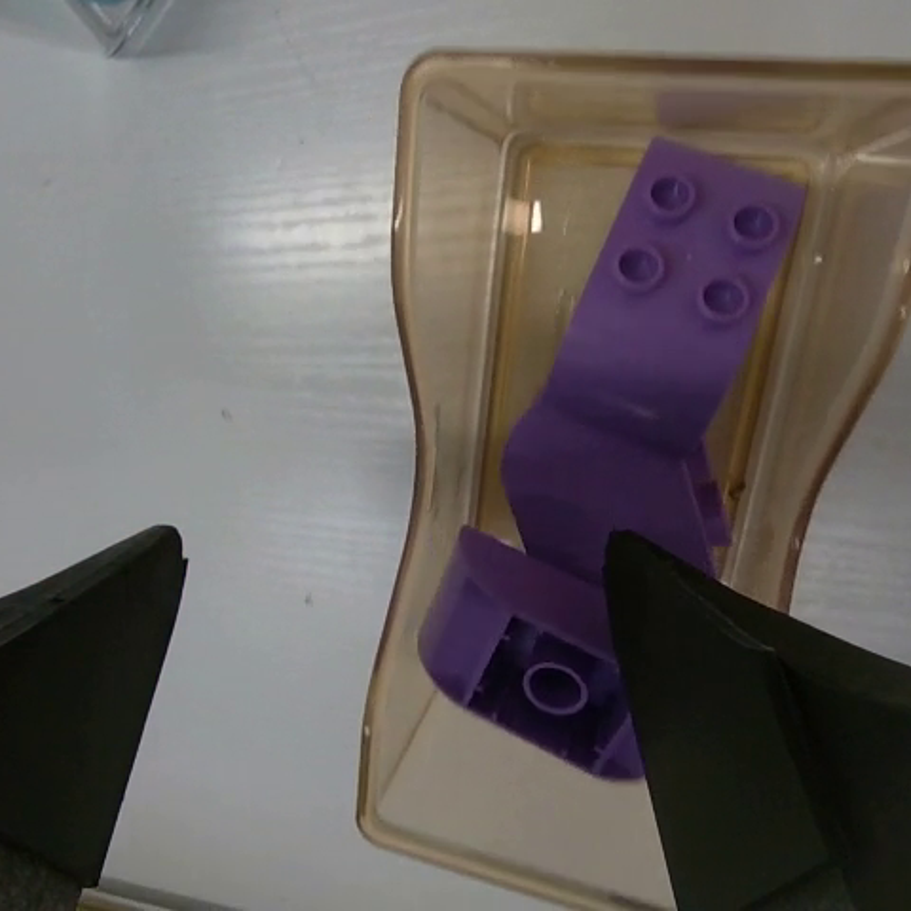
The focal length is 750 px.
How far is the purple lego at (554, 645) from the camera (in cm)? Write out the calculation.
Actual size: about 3.2 cm
Endpoints: (515, 733), (583, 582)
Size in pixels = sqrt((583 - 515)^2 + (733 - 582)^2) = 166 px
Distance from the camera = focal length * actual size / size in pixels = 750 * 3.2 / 166 = 14.5 cm
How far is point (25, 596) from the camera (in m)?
0.10
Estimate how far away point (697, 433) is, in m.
0.14
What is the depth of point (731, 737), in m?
0.09
